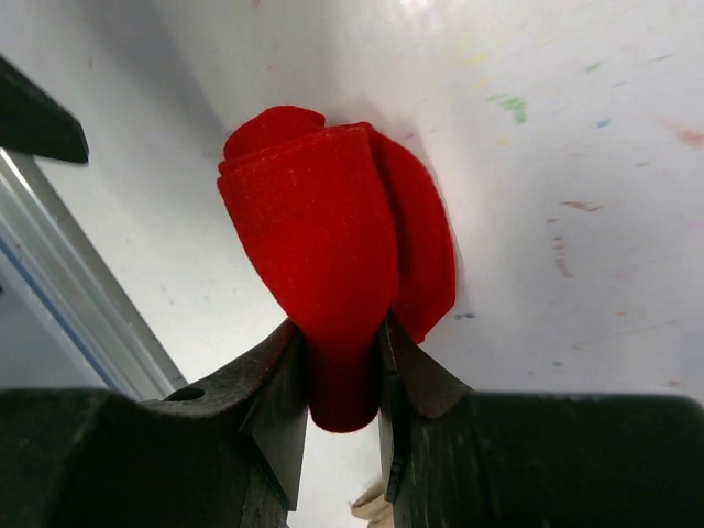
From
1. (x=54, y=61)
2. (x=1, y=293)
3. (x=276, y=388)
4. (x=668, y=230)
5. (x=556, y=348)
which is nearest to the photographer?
(x=276, y=388)

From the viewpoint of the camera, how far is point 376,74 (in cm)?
11.9

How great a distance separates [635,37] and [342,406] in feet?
0.378

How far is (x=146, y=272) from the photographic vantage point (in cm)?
21.5

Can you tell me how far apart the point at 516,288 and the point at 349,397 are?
60 millimetres

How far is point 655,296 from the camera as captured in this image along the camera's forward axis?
0.382 feet

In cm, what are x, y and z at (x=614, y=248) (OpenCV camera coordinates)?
(6.8, -0.4, 11.5)

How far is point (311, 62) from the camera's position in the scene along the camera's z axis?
12.5 centimetres

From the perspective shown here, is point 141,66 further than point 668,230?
Yes

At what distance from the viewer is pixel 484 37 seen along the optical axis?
104 mm

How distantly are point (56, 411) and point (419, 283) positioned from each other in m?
0.108

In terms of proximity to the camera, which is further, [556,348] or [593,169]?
[556,348]

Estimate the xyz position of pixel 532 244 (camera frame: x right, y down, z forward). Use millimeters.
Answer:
(49, -5, 124)

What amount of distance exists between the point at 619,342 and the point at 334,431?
89mm

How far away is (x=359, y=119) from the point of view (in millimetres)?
128

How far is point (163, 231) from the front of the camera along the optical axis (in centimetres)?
19.3

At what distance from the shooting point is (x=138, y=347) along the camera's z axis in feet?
0.836
